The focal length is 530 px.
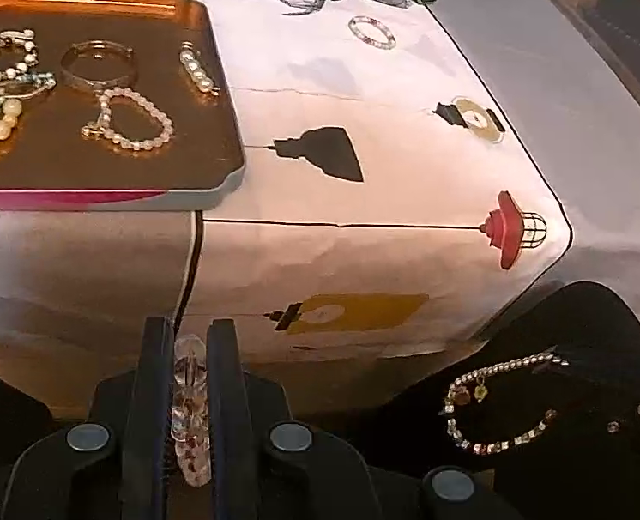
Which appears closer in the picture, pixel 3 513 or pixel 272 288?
pixel 3 513

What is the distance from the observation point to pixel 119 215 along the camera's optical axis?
0.281 m

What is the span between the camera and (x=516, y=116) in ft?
1.655

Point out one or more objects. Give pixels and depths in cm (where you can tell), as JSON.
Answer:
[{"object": "orange tray", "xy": [57, 5], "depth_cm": 38.0}, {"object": "clear crystal bracelet", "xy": [190, 421]}, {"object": "small beaded ring bracelet", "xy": [371, 33]}]

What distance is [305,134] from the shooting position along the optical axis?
37.6cm

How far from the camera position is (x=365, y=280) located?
0.370m

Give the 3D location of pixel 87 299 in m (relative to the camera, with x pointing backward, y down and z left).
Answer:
(-0.312, 0.027, 0.146)

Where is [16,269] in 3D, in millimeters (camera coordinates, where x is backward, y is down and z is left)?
(-276, 9, 177)

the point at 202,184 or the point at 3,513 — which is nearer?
the point at 3,513

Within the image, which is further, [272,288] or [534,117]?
[534,117]

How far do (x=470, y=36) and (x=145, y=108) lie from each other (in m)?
0.437

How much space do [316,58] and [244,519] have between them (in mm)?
430

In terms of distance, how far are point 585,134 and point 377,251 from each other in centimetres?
35.7

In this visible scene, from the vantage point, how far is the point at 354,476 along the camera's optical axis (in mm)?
78

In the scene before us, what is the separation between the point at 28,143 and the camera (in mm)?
288

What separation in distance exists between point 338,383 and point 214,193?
0.407 meters

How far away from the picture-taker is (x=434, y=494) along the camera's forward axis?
7.5 centimetres

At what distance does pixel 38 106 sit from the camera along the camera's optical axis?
1.008 ft
